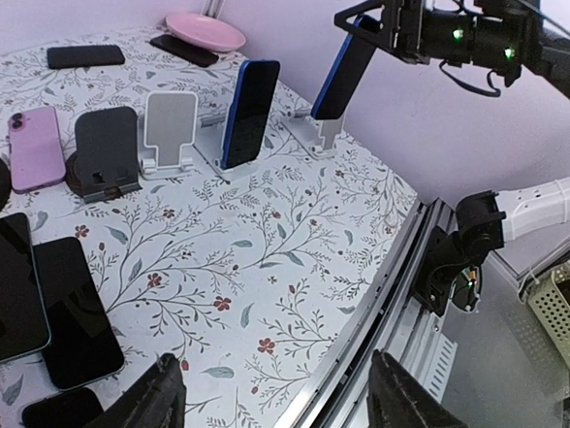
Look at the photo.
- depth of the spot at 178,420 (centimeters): 8.9
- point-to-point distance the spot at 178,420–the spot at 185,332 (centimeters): 21.8
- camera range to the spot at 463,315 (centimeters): 47.3
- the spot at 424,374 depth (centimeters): 37.2
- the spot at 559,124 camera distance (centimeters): 46.8
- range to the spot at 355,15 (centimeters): 30.6
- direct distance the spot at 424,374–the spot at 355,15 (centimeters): 43.9
